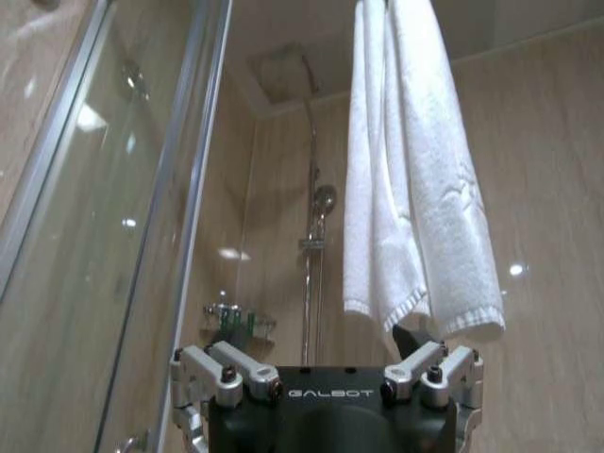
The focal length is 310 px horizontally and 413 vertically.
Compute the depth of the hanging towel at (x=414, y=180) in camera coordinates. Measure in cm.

Looks like 53 cm.

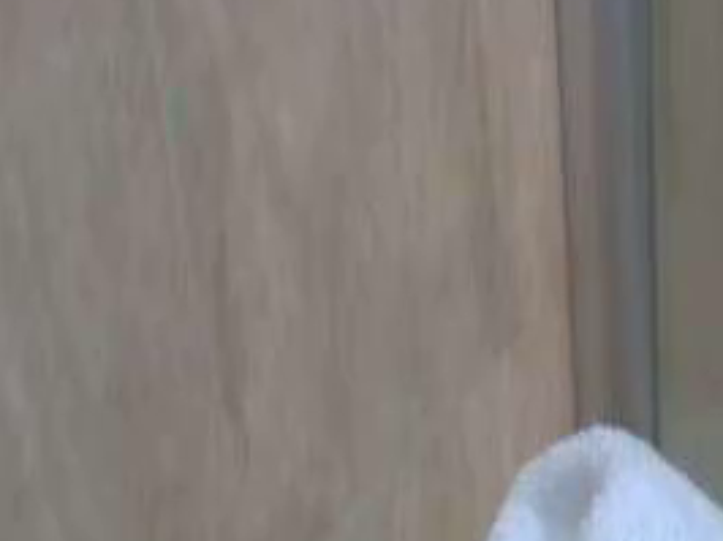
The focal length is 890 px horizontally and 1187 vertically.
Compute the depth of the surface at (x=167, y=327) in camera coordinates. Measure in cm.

Looks like 27 cm.

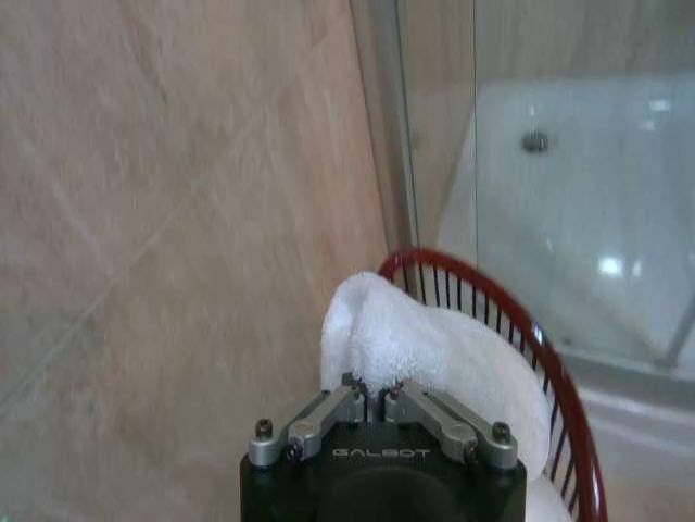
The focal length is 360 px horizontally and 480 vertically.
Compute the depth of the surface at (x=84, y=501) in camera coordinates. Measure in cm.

Looks like 18 cm.

